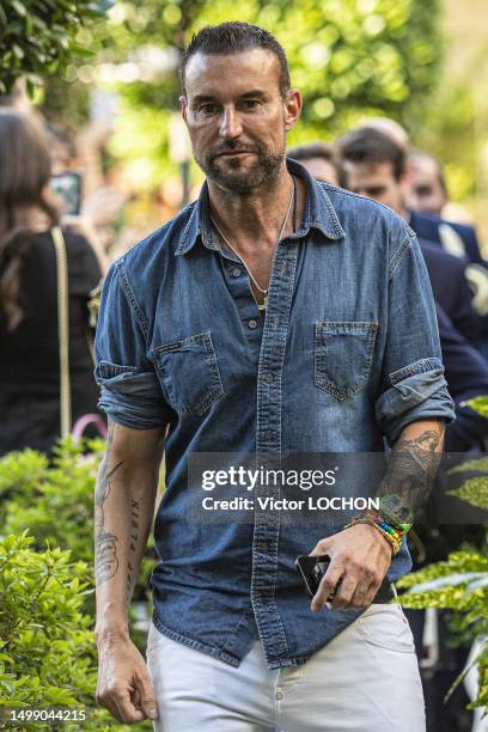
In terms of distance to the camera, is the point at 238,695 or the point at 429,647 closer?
the point at 238,695

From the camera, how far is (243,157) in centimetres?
514

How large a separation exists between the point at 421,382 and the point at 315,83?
1856 cm

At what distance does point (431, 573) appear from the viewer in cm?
503

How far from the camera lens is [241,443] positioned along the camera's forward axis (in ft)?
16.9

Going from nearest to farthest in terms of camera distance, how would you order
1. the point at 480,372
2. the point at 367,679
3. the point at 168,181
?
the point at 367,679
the point at 480,372
the point at 168,181

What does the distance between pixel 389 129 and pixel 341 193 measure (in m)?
4.32

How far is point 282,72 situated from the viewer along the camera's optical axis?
17.5ft

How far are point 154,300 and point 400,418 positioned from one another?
2.14ft

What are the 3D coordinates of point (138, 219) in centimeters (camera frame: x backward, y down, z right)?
(-2421, -157, -113)

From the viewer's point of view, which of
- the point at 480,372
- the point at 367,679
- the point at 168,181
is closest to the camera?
the point at 367,679

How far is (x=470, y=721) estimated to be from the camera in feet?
28.3

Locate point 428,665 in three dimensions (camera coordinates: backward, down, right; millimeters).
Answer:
(-8410, 1113, 687)

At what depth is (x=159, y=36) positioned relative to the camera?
23.2m

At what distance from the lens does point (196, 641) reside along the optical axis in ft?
16.6

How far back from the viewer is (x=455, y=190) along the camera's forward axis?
44.2 meters

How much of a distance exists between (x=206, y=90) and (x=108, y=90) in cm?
2106

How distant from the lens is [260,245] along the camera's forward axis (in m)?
5.30

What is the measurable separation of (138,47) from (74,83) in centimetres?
88

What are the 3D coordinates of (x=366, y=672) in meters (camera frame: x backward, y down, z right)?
(-4.99, 0.68, 0.27)

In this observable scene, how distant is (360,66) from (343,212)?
18609mm

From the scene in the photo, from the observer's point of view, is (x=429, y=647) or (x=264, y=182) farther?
(x=429, y=647)
